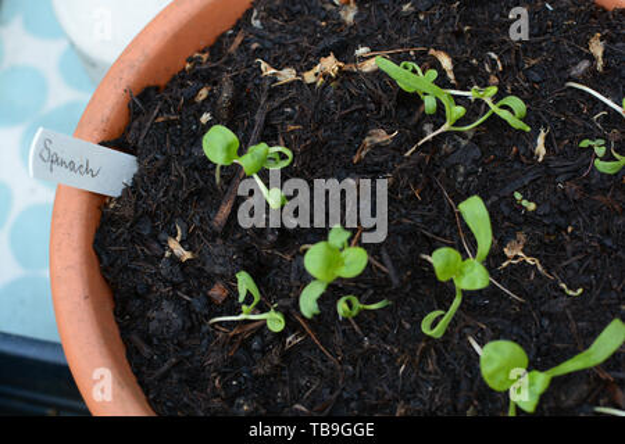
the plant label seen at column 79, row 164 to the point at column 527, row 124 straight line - 16.1 cm
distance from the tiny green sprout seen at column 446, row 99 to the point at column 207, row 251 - 10.0 cm
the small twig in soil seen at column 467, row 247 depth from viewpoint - 30.7 cm
